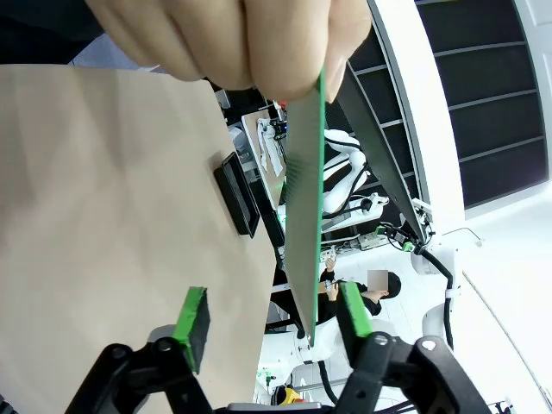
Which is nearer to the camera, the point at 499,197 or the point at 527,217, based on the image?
the point at 527,217

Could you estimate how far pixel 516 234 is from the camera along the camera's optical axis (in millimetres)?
3537

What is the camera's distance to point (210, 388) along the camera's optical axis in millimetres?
390

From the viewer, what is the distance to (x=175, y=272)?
41.4 centimetres

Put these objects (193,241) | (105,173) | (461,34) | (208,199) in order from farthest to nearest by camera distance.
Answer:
(461,34), (208,199), (193,241), (105,173)

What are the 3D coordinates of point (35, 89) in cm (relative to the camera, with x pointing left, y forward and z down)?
(23.7, 22.8, -12.1)

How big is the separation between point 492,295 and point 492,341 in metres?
0.651

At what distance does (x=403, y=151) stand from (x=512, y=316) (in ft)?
8.703

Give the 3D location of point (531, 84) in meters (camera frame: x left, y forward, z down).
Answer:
(-3.768, 3.203, -1.862)

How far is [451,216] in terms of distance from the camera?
4.235 metres

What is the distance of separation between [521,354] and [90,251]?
12.438 feet

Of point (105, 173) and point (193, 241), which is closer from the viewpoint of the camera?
point (105, 173)

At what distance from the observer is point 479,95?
11.395ft

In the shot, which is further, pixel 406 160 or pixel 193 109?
pixel 406 160

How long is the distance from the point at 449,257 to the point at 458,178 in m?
3.840

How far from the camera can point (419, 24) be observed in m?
3.272

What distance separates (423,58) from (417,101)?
1.975 ft

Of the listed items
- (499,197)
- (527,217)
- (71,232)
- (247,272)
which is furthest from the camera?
(499,197)

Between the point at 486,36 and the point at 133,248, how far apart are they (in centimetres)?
477.4

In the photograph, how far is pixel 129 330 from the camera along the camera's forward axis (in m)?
0.288

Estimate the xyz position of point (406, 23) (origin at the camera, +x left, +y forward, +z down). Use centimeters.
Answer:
(-170.4, 330.8, -244.1)

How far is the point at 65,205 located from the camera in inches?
9.85

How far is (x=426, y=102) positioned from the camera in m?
3.673
